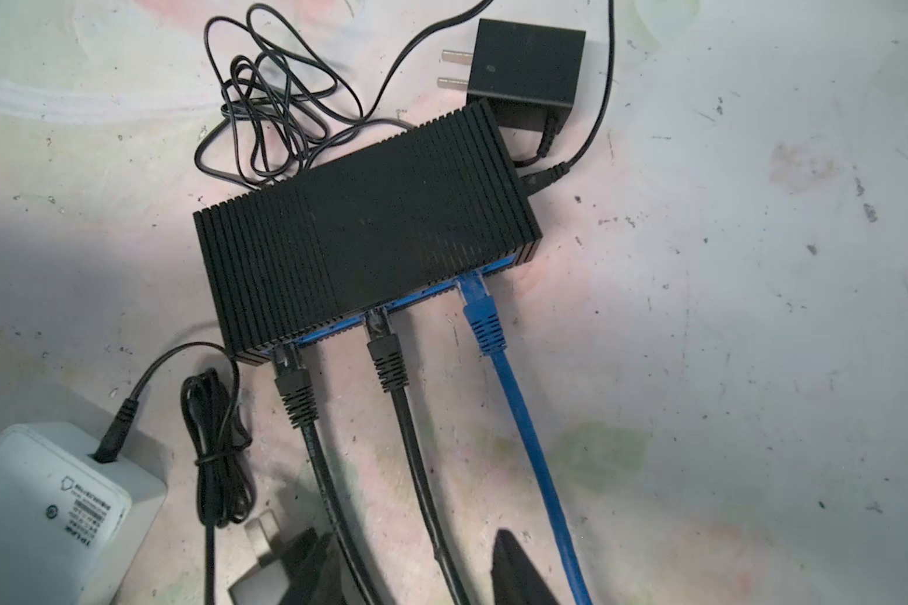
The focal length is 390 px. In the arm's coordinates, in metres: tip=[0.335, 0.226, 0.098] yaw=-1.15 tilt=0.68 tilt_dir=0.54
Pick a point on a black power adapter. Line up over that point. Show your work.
Black power adapter: pixel (525, 77)
Where the gripper would land: (423, 495)
Error right in the picture ≈ 0.050 m
Error up in the picture ≈ 0.170 m
Picture right, in the arm's axes = (cos(yaw), sin(yaw)) = (cos(-1.15), sin(-1.15)) = (0.408, -0.913)
Picture up, in the arm's axes = (-sin(yaw), cos(yaw)) = (0.913, 0.408)
Move = error right × picture right + error up × picture up = 0.050 × (0.408, -0.913) + 0.170 × (0.913, 0.408) = (0.176, 0.024) m
Target = tip + move = (0.335, 0.226) + (0.176, 0.024) = (0.511, 0.250) m
Distance to move = √(0.176² + 0.024²) = 0.178 m
Lined up already (within 0.02 m)? 0.178 ≥ 0.02, so no
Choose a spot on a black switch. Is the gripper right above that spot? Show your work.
Black switch: pixel (362, 229)
Where the gripper would land: (423, 495)
Error right in the picture ≈ -0.024 m
Error up in the picture ≈ 0.104 m
Picture right, in the arm's axes = (cos(yaw), sin(yaw)) = (cos(-1.15), sin(-1.15)) = (0.408, -0.913)
Picture up, in the arm's axes = (-sin(yaw), cos(yaw)) = (0.913, 0.408)
Move = error right × picture right + error up × picture up = -0.024 × (0.408, -0.913) + 0.104 × (0.913, 0.408) = (0.085, 0.064) m
Target = tip + move = (0.335, 0.226) + (0.085, 0.064) = (0.420, 0.290) m
Distance to move = √(0.085² + 0.064²) = 0.106 m
Lined up (within 0.02 m)? 0.106 ≥ 0.02, so no
